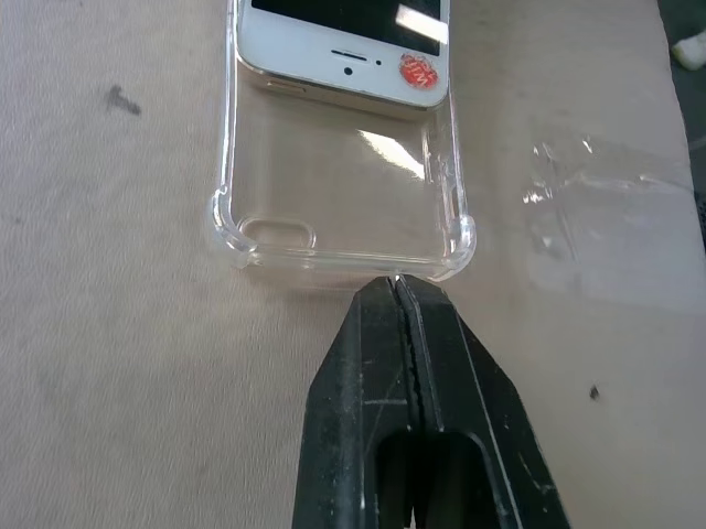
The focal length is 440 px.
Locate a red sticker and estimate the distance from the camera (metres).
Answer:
[418, 72], 0.122 metres

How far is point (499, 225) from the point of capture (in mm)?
121

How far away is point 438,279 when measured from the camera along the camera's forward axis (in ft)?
0.371

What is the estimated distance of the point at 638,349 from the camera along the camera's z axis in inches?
4.94

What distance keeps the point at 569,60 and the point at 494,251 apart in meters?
0.087

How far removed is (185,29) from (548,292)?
11.9 cm

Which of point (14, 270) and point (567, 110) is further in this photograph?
point (567, 110)

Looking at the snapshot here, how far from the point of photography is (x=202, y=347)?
9.0 cm

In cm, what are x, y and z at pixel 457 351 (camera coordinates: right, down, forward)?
(1.6, 1.3, 6.7)

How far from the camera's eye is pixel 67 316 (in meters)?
0.083

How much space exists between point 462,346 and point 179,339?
57mm

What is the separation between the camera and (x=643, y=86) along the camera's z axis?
0.543ft

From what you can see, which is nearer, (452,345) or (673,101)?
(452,345)

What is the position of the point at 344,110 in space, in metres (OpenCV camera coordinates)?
(-0.002, -0.042, 0.118)

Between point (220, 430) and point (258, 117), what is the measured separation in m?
0.074

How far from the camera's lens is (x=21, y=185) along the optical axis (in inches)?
3.47

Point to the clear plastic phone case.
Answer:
(335, 209)

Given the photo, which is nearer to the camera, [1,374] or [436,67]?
[1,374]

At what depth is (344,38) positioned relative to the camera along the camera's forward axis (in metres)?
0.116
